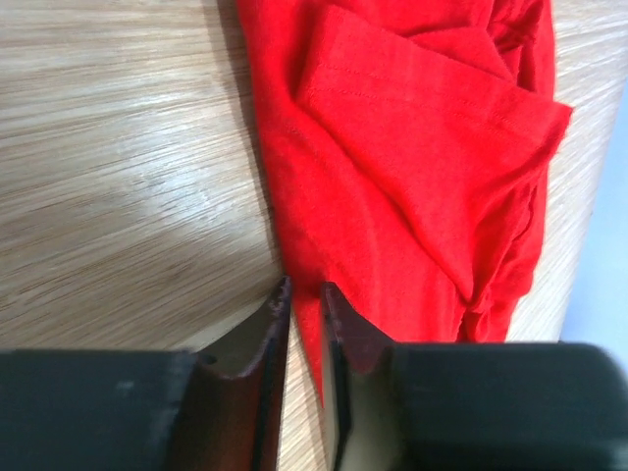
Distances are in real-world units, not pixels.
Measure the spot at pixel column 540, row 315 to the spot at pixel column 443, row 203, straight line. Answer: Around 41.2cm.
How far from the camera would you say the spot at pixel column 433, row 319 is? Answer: Around 22.3cm.
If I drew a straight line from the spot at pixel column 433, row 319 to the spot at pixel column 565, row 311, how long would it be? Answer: Around 55.4cm.
